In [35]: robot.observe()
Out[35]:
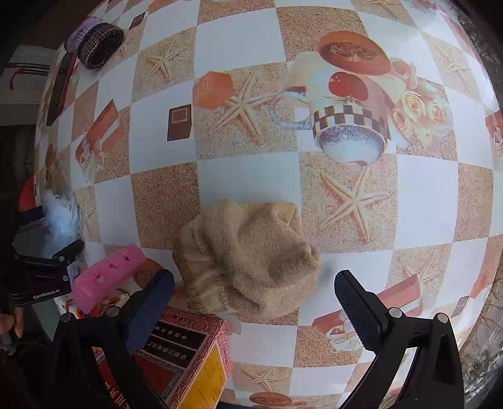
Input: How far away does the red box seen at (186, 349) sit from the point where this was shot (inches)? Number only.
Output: 4.3
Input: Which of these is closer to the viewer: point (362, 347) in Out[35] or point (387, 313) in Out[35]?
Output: point (387, 313) in Out[35]
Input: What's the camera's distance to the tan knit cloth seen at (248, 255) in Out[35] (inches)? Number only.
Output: 3.9
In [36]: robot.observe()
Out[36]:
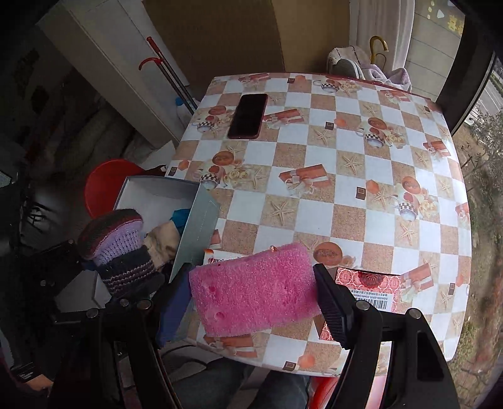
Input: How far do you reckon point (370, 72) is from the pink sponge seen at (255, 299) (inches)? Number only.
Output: 31.2
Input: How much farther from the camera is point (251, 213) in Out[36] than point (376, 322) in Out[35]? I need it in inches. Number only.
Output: 12.3
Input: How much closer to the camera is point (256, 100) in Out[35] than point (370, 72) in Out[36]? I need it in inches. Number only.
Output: 14.1
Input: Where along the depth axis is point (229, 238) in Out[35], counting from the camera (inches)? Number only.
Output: 4.0
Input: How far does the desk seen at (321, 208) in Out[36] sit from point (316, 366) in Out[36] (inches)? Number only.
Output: 11.6
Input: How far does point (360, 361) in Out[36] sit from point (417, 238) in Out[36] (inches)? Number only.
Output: 14.8
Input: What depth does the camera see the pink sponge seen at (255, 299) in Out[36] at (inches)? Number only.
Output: 3.8
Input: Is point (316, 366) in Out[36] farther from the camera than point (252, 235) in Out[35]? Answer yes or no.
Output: yes
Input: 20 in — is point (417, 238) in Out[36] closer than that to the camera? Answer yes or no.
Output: yes
